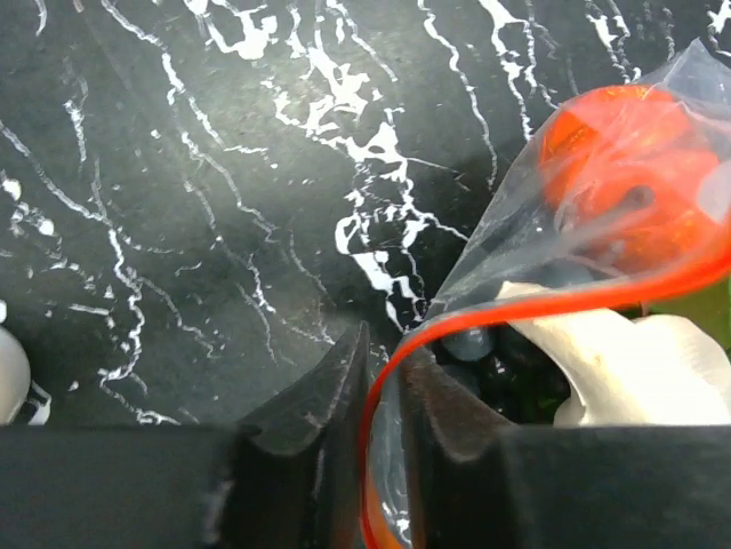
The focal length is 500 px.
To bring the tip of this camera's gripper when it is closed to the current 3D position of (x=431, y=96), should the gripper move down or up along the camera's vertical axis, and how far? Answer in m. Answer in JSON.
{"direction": "up", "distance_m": 0.119}

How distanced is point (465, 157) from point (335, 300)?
11.1 centimetres

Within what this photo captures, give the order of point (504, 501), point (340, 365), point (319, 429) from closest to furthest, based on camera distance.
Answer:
point (504, 501) → point (319, 429) → point (340, 365)

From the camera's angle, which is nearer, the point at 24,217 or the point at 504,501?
the point at 504,501

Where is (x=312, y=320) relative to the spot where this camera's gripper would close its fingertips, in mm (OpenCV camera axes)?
(-35, 6, 132)

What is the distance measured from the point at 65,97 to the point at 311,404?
0.22 meters

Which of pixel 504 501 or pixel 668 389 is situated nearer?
pixel 504 501

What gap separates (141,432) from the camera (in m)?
0.04

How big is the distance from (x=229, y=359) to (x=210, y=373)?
0.48 inches

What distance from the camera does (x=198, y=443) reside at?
0.03 metres

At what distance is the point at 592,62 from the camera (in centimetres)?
29.1

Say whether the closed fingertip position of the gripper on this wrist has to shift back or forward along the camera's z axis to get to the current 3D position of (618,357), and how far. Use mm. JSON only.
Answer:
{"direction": "back", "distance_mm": 33}

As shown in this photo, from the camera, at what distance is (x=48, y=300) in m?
0.25

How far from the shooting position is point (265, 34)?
0.25 metres

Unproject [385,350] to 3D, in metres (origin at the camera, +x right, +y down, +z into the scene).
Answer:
(0.012, 0.045, 0.294)

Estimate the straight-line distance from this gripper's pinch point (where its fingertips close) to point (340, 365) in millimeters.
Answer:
39

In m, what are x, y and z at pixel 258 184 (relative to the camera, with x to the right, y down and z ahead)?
(-0.055, -0.047, 0.262)

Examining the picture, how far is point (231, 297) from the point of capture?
0.884 feet

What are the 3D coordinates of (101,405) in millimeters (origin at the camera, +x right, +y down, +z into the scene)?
(-139, 69, 264)

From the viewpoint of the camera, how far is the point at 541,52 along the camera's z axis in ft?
0.93

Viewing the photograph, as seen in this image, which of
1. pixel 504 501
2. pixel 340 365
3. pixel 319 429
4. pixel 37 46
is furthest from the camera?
pixel 37 46

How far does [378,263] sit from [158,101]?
13.9 cm

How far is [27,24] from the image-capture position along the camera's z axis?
0.751ft

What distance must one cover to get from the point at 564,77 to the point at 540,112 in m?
0.03

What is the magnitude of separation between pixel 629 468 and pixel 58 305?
0.914 ft

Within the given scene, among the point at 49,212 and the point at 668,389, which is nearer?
the point at 668,389

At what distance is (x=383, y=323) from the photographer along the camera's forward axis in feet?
0.95
